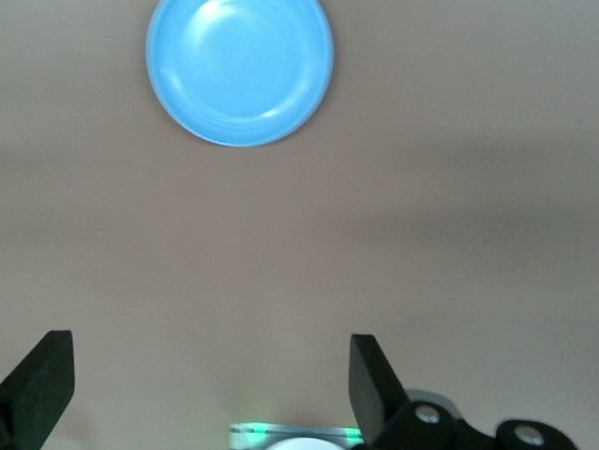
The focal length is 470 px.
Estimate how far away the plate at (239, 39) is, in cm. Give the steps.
Actual span ≈ 20.4 cm
Edge pixels: (147, 52), (332, 52)
Span in pixels = 332 − 147 = 185 px
Distance = focal length × actual span ÷ span in pixels = 470 × 20.4 ÷ 185 = 51.8 cm
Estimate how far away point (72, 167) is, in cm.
58.9
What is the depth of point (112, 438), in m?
0.71
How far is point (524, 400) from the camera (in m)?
0.63
